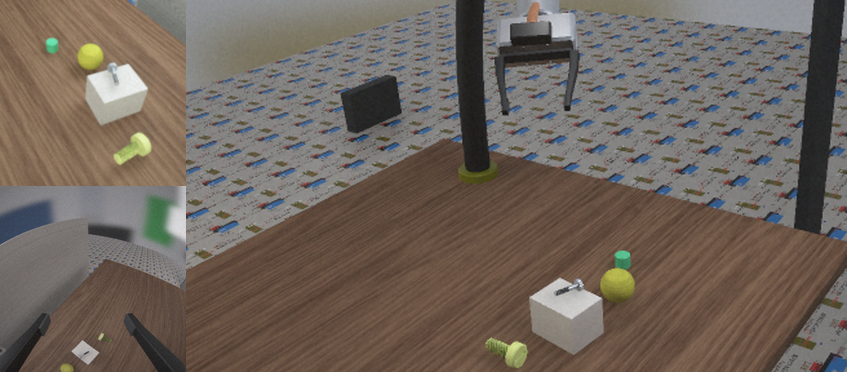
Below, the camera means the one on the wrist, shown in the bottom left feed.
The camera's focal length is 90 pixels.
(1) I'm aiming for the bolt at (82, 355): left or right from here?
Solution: left
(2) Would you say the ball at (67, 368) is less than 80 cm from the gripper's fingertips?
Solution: Yes
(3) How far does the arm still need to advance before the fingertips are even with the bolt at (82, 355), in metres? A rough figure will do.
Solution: 0.11
